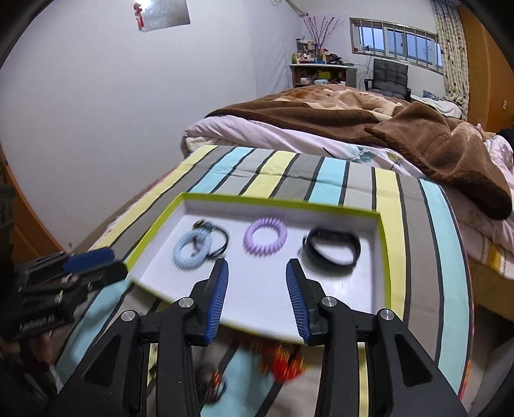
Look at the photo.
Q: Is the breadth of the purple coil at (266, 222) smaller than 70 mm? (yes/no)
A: Yes
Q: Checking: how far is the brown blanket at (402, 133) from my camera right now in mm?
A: Close to 438 mm.
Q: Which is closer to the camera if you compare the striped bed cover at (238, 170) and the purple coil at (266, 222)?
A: The purple coil, I think.
